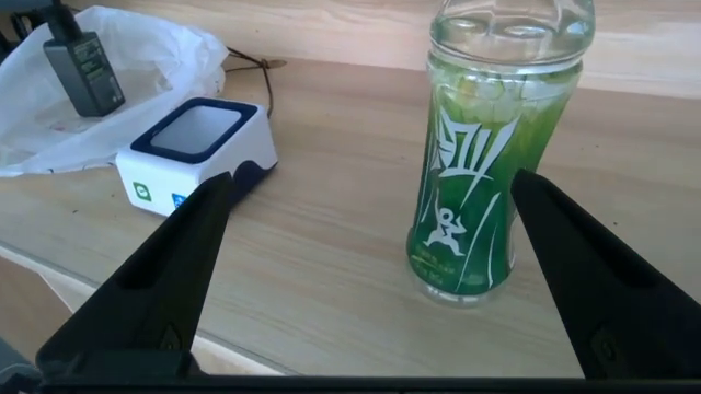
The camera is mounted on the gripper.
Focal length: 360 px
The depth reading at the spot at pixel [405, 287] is 24.2 centimeters.
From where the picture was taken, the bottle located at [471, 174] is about 17.5 centimeters away.
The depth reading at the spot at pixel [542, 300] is 22.8 centimeters.
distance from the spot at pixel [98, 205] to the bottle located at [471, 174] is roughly 33.0 centimeters
